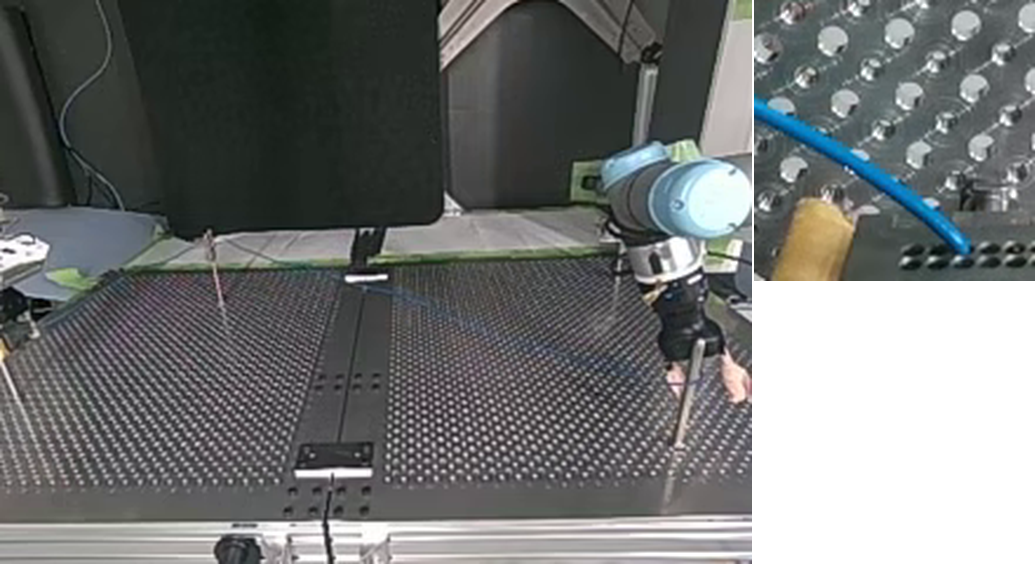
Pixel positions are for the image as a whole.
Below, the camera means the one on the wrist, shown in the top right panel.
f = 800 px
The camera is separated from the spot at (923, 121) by 25.0 cm.
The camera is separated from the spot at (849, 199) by 26.4 cm.
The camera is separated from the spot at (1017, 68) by 24.0 cm.
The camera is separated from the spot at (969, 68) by 24.1 cm.
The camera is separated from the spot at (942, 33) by 23.8 cm.
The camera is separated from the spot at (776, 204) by 26.6 cm.
